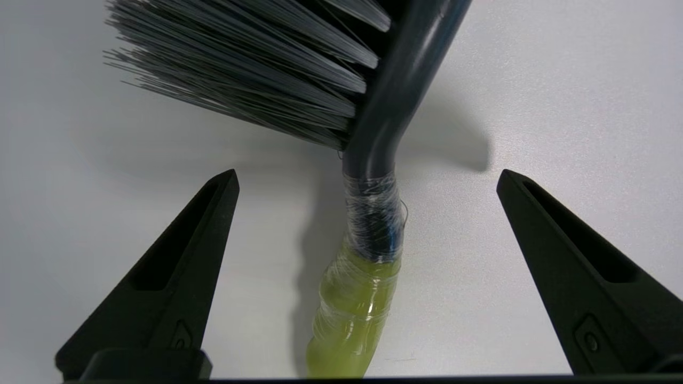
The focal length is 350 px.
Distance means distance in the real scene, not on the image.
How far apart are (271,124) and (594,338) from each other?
92 millimetres

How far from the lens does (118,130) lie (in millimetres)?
127

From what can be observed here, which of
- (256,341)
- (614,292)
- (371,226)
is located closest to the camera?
(614,292)

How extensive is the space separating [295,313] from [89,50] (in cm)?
13.3

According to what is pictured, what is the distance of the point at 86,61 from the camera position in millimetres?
116

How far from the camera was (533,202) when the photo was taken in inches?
3.85

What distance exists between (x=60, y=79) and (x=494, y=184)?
16.4 centimetres

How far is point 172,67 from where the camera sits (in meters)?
0.082

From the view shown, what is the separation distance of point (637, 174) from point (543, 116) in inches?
1.99

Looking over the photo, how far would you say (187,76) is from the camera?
8.3 centimetres

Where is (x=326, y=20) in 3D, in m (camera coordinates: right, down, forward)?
(-0.005, -0.040, 0.077)

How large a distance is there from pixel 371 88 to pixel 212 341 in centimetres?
15.4

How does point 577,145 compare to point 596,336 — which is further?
point 577,145

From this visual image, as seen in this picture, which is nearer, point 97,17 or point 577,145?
point 97,17

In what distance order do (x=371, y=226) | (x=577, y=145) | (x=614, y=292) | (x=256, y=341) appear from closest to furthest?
(x=614, y=292)
(x=371, y=226)
(x=577, y=145)
(x=256, y=341)

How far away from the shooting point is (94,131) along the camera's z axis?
0.127 m

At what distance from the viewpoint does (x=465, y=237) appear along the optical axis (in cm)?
14.9

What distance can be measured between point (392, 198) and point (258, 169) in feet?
0.185

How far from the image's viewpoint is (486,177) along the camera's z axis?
0.449ft

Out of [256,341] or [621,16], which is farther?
[256,341]

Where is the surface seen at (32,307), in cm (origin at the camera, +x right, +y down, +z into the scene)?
(-15.0, 5.3, 16.3)

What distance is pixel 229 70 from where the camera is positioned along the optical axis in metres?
0.081

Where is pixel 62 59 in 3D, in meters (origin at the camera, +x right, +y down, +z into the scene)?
(-0.097, -0.047, 0.116)
